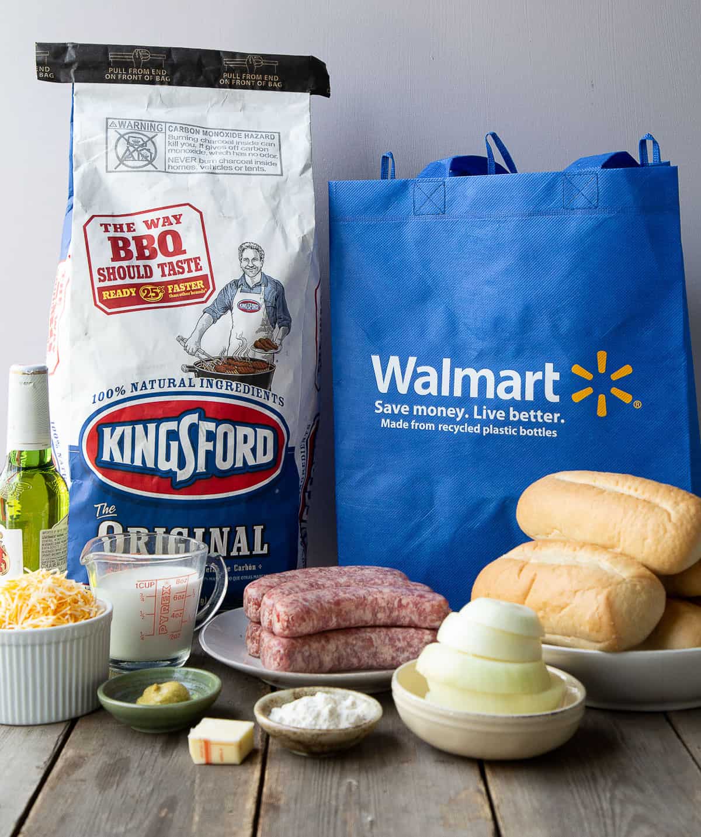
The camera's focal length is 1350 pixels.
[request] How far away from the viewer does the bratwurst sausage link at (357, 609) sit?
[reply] I'd say 98.8 centimeters.
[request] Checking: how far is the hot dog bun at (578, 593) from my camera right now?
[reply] Maybe 93.4 centimeters.
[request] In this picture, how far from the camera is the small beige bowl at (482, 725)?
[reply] Roughly 84.5 centimeters.
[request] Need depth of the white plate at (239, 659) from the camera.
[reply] It's 100.5 centimeters away.
